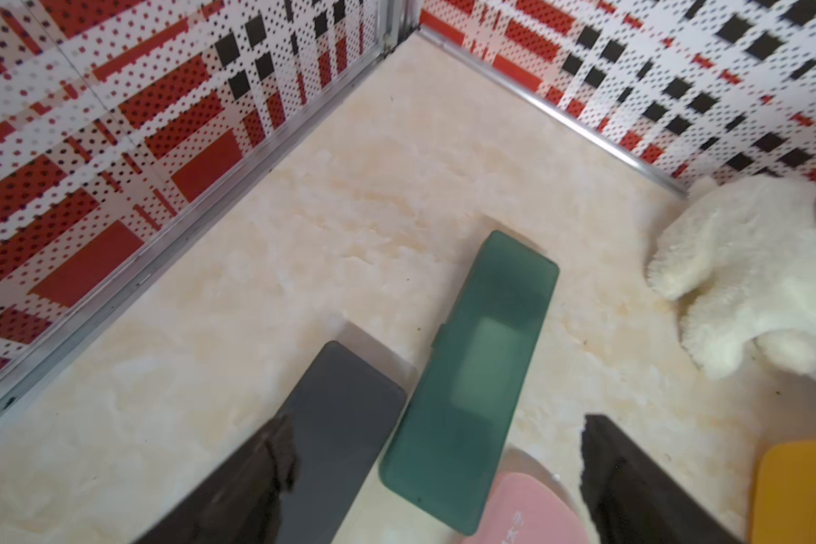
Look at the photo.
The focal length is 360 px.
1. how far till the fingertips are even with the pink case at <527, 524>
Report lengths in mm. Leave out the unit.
66
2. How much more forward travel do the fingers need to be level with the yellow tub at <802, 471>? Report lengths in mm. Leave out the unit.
90
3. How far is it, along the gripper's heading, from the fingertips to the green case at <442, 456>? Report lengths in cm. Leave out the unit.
8.5
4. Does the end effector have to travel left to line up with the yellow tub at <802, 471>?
no
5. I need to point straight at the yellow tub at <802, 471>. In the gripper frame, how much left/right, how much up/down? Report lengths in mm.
259 right, 166 down
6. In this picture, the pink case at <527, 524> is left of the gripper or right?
right
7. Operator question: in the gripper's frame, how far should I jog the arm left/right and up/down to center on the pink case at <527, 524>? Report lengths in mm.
60 right, 178 down
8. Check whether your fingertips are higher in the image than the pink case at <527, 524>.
yes
